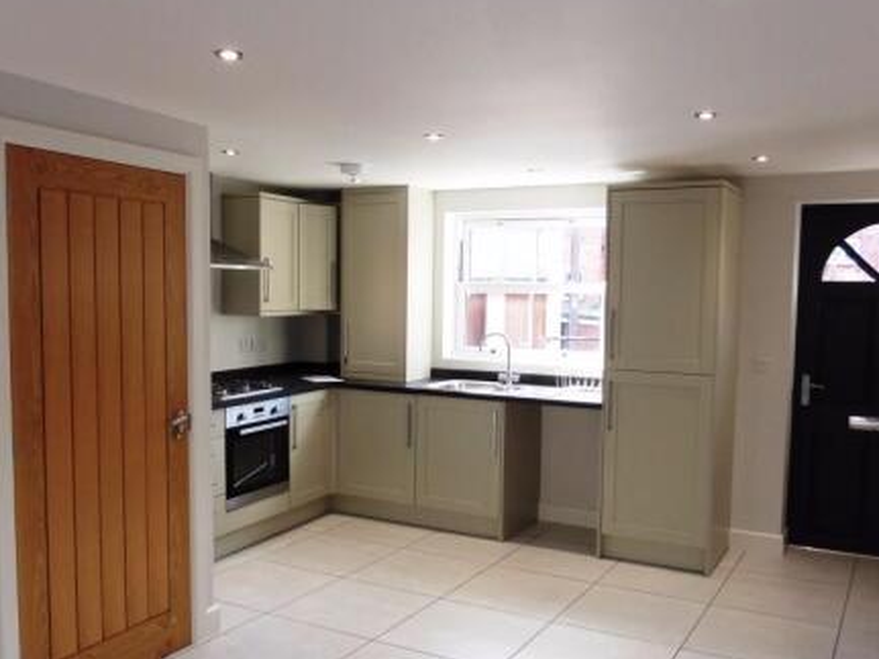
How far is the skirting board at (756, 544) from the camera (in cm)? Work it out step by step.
Endpoints: (729, 539), (783, 547)
Real span ≈ 33.0 cm
Span in the image = sqrt((783 - 729)^2 + (547 - 539)^2) = 55 px
Focal length ≈ 820 px
Distance from the camera = focal length * real span / span in the image = 820 * 33.0 / 55 = 492.0 cm
